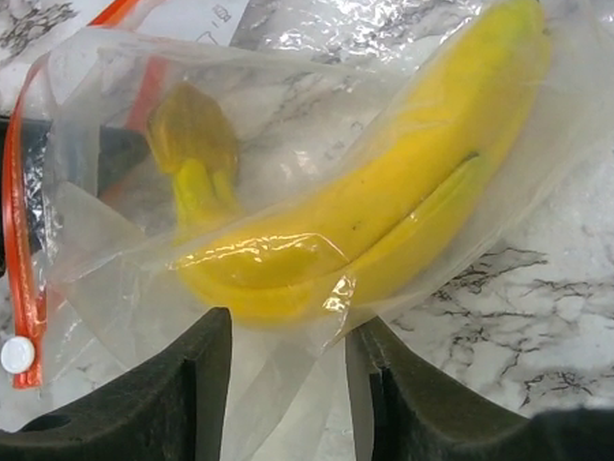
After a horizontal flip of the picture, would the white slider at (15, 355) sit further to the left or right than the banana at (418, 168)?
Right.
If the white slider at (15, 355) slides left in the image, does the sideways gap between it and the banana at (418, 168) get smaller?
No.
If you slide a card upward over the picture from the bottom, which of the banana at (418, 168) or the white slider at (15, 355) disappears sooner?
The white slider.
